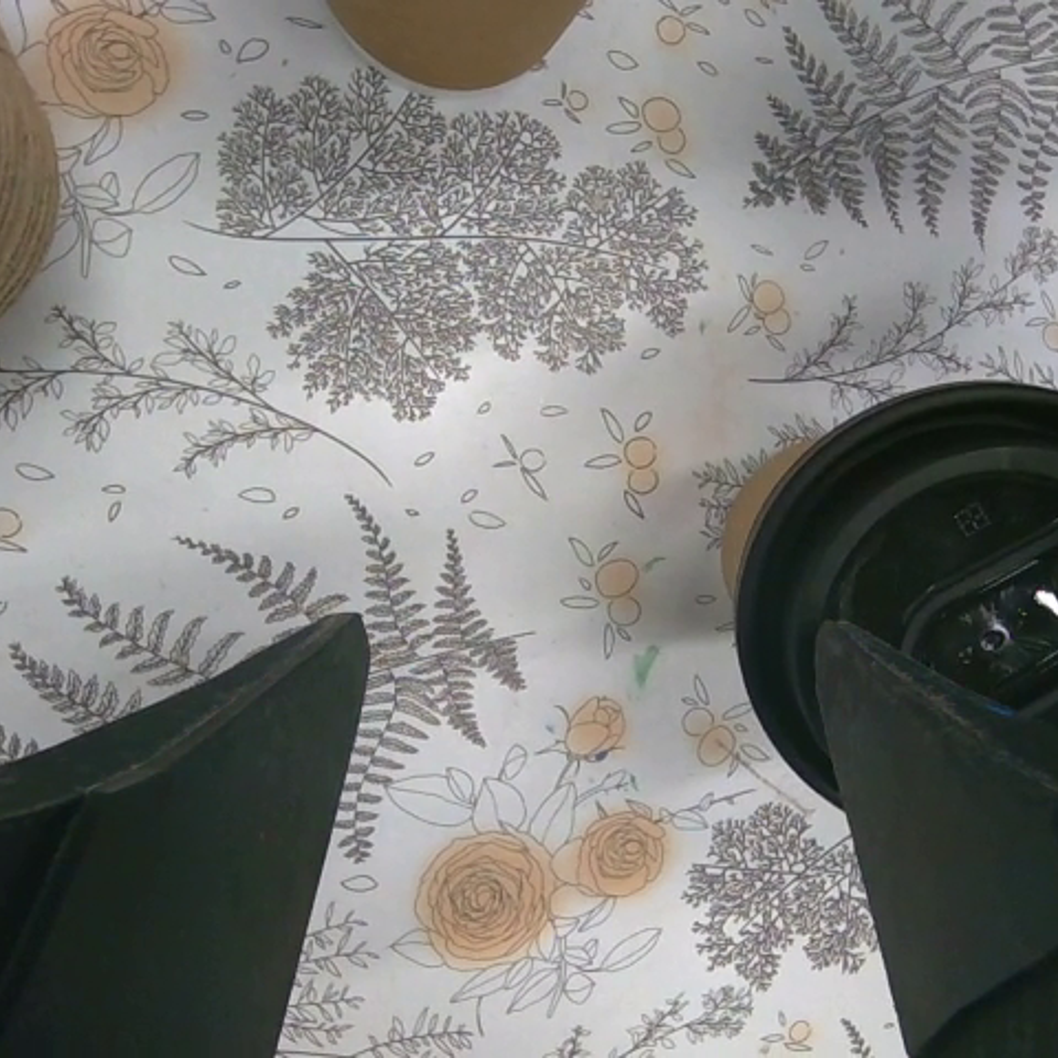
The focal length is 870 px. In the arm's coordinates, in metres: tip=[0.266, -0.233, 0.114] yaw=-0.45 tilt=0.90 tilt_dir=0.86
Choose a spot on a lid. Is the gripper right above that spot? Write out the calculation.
Lid: pixel (1001, 530)
Spot straight below the gripper: (487, 594)
Offset right in the image ≈ 0.074 m
Offset up in the image ≈ 0.019 m
Image right, in the arm's axes = (cos(yaw), sin(yaw)) = (cos(-0.45), sin(-0.45)) = (0.900, -0.435)
Image up, in the arm's axes = (-sin(yaw), cos(yaw)) = (0.435, 0.900)
Move = offset right * image right + offset up * image up = 0.074 * (0.900, -0.435) + 0.019 * (0.435, 0.900) = (0.075, -0.015) m
Target = tip + move = (0.266, -0.233) + (0.075, -0.015) = (0.341, -0.248) m
Distance to move = sqrt(0.075^2 + (-0.015)^2) = 0.076 m
Lined up (within 0.02 m)? 0.076 >= 0.02, so no
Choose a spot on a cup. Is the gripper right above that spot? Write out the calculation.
Cup: pixel (463, 45)
Spot straight below the gripper: (487, 594)
Offset right in the image ≈ -0.014 m
Offset up in the image ≈ 0.125 m
Image right, in the arm's axes = (cos(yaw), sin(yaw)) = (cos(-0.45), sin(-0.45)) = (0.900, -0.435)
Image up, in the arm's axes = (-sin(yaw), cos(yaw)) = (0.435, 0.900)
Move = offset right * image right + offset up * image up = -0.014 * (0.900, -0.435) + 0.125 * (0.435, 0.900) = (0.042, 0.119) m
Target = tip + move = (0.266, -0.233) + (0.042, 0.119) = (0.308, -0.114) m
Distance to move = sqrt(0.042^2 + 0.119^2) = 0.126 m
Lined up (within 0.02 m)? 0.126 >= 0.02, so no
